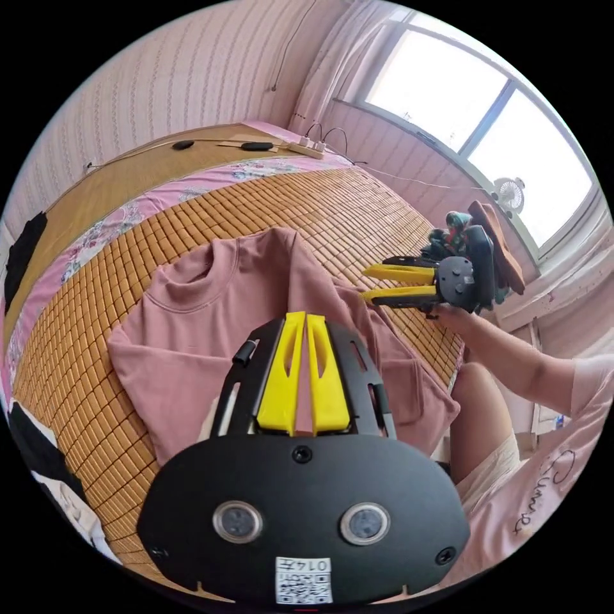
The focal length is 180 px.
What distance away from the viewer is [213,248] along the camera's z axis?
0.294m

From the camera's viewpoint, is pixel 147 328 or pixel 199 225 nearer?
pixel 147 328

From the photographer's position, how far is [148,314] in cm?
21.9

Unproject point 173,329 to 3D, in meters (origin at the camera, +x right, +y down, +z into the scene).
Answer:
(-0.214, 0.025, 0.237)

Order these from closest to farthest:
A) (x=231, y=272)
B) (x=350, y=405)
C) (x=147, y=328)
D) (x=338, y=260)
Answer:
(x=350, y=405) → (x=147, y=328) → (x=231, y=272) → (x=338, y=260)

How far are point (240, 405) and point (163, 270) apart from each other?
0.325 m

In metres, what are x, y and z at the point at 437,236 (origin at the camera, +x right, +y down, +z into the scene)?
(0.419, -0.252, 0.467)

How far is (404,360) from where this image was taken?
0.323 m

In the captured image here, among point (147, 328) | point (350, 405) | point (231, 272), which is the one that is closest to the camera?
point (350, 405)

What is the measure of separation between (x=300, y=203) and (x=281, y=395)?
0.542 metres

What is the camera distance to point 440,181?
2.822 ft

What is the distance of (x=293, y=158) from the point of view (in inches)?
25.04

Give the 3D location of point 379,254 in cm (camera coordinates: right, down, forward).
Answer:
(19.9, -16.6, 47.2)

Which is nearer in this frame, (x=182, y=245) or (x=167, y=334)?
(x=167, y=334)

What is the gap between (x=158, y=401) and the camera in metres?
0.175

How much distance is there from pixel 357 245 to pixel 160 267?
0.464 metres

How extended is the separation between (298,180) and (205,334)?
0.600m

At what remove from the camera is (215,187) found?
16.56 inches

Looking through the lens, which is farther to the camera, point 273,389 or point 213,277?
point 213,277

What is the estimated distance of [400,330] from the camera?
37.4 cm

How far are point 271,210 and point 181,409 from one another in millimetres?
476

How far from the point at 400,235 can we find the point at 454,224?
204 mm

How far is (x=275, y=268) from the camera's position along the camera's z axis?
0.322 metres
